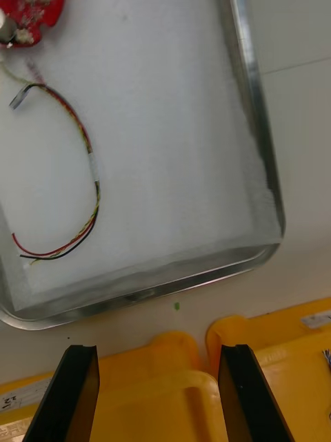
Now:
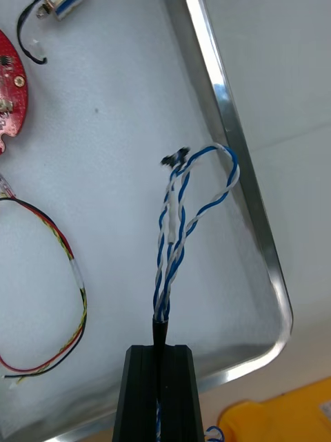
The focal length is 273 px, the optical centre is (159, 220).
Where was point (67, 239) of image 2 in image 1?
[89, 135]
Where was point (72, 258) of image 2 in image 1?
[90, 152]
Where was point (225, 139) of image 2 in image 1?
[239, 48]
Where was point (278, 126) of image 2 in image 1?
[287, 50]
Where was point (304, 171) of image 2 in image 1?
[306, 97]
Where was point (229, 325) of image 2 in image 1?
[227, 235]
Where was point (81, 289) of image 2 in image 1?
[96, 182]
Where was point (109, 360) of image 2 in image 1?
[115, 255]
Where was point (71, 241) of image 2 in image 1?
[91, 136]
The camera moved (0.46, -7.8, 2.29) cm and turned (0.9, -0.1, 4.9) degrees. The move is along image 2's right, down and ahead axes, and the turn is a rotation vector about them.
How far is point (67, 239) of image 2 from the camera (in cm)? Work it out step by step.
In image 1: (89, 135)
Lens distortion: small
Without the rotation = (89, 135) rotated by (-0.9, 0.1, -4.9) degrees = (83, 146)
Shift in y = 146 - 239 = -93 px
Pixels from centre = 146 - 220 = -74 px
Depth = (focal length × move down - pixels from centre × move ahead) / shift = (273 × (-7.8) - (-74) × 2.29) / (-93) = (-2129.4 - (-169.46)) / (-93) = -1959.94 / (-93) = 21.1 cm
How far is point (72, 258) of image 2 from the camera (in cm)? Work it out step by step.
In image 1: (90, 152)
Lens distortion: small
Without the rotation = (90, 152) rotated by (-0.9, 0.1, -4.9) degrees = (85, 163)
Shift in y = 163 - 258 = -95 px
Pixels from centre = 163 - 220 = -57 px
Depth = (focal length × move down - pixels from centre × move ahead) / shift = (273 × (-7.8) - (-57) × 2.29) / (-95) = (-2129.4 - (-130.53)) / (-95) = -1998.87 / (-95) = 21.0 cm
